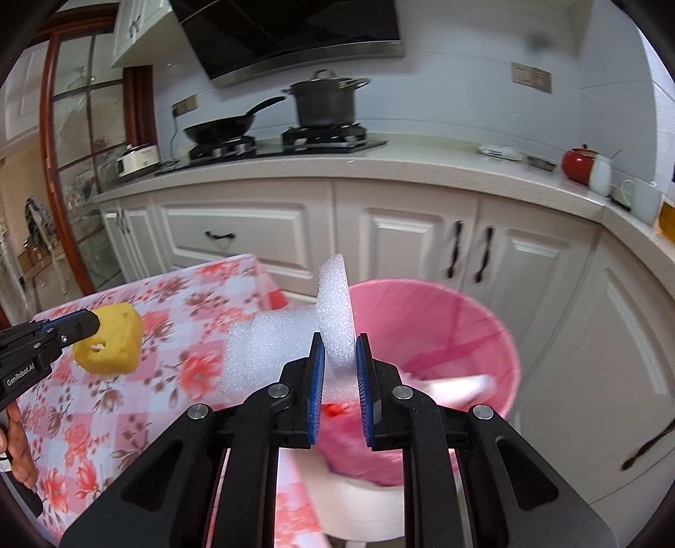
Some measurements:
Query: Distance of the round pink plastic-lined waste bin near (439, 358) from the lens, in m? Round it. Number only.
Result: 0.35
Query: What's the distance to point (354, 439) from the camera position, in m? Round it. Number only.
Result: 0.16
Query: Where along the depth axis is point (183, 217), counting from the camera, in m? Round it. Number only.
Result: 0.73
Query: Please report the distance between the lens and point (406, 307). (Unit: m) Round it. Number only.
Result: 0.35
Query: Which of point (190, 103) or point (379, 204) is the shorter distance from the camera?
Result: point (379, 204)
